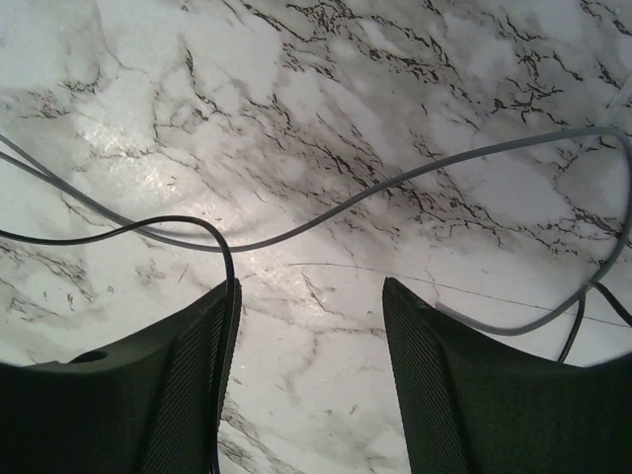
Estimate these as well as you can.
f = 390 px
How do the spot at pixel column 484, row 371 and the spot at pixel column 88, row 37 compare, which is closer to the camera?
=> Looks like the spot at pixel column 484, row 371.
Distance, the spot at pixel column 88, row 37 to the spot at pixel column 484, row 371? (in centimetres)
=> It comes to 19.0 centimetres.
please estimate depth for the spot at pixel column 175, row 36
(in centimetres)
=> The camera is 15.7 centimetres from the spot at pixel column 175, row 36.
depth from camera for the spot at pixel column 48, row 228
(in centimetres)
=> The camera is 19.9 centimetres from the spot at pixel column 48, row 228.
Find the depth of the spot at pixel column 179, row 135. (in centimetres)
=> Approximately 17.3 centimetres.
